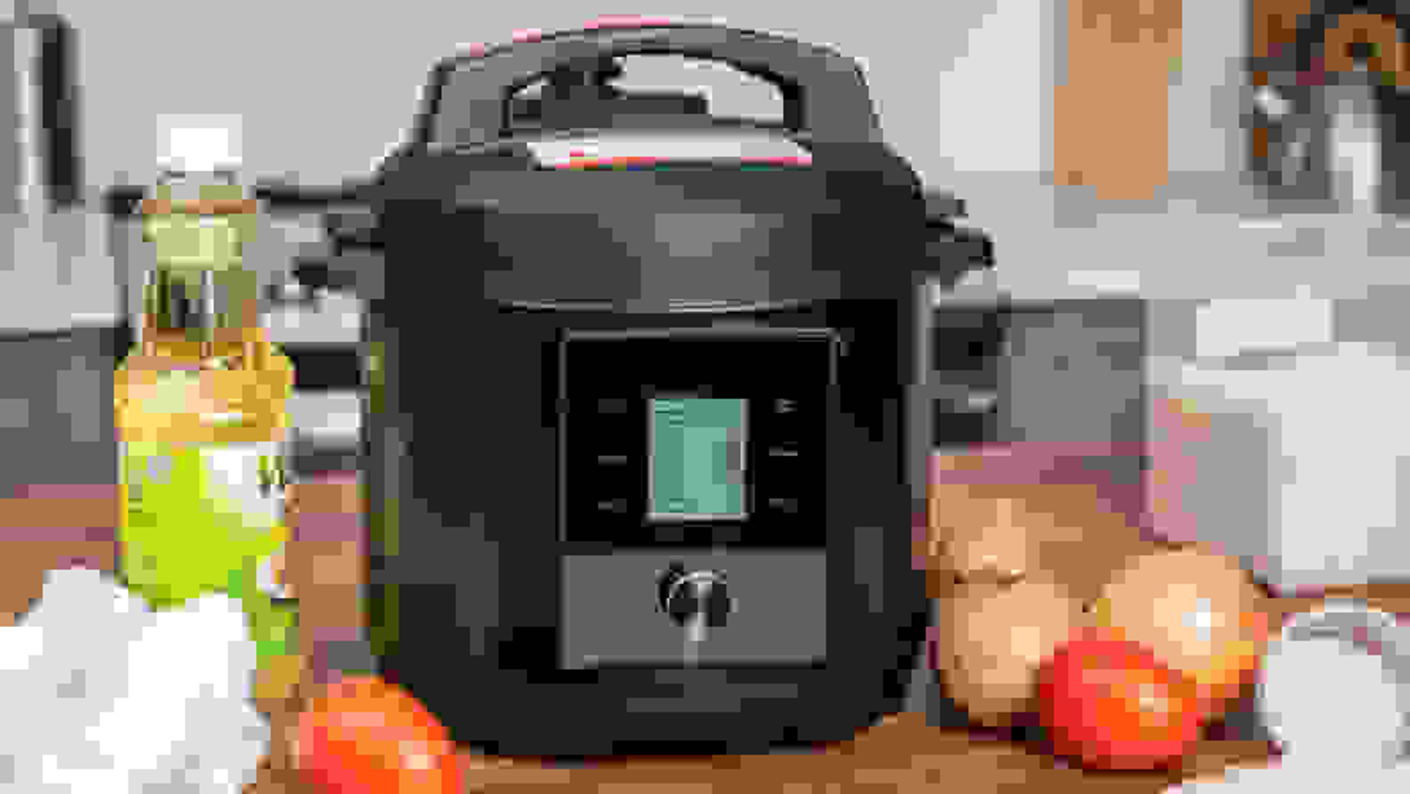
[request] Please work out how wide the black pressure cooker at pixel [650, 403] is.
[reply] 31.3 centimeters
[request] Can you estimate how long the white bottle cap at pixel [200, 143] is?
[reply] 3.5 centimeters
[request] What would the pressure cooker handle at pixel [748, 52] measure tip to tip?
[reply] 20.6 centimeters
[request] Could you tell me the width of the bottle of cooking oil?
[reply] 7.6 centimeters
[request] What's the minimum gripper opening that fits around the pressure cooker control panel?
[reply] 11.5 centimeters
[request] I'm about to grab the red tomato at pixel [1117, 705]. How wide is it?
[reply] 5.6 centimeters
